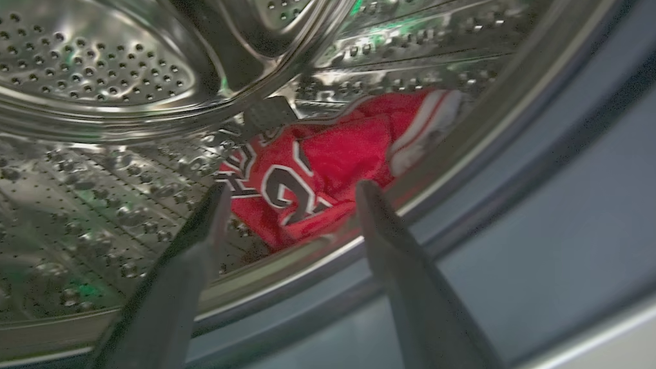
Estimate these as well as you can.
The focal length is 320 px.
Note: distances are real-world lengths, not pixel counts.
line length the spot at 549,113 to the spot at 501,132: 0.023m
the spot at 256,357 distance to camera: 0.164m
the spot at 466,222 to the spot at 493,122 straight line: 0.057m
depth reading for the spot at 493,122: 0.179m
depth to the spot at 466,222: 0.174m
the spot at 501,132 camera range: 0.174m
